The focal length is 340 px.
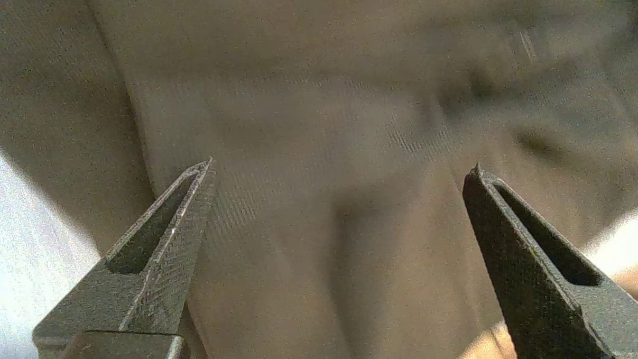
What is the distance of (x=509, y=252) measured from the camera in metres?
0.092

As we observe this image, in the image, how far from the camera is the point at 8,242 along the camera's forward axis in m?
0.140

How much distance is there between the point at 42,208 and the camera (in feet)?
0.470

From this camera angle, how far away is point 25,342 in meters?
0.144

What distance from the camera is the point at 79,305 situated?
6.5 centimetres

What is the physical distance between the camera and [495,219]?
0.323ft

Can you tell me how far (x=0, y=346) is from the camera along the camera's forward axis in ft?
0.464

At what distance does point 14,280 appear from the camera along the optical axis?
0.465 ft
